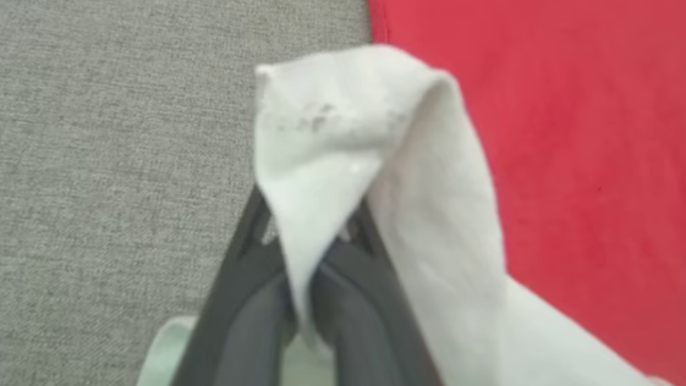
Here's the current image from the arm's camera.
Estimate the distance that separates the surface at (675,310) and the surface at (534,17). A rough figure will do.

13 centimetres

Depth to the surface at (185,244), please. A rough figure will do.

16 centimetres

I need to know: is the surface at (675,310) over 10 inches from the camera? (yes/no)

no

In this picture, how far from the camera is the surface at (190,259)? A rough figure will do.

16 centimetres

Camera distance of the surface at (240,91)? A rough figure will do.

20 centimetres

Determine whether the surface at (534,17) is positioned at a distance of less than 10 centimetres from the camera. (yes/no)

no

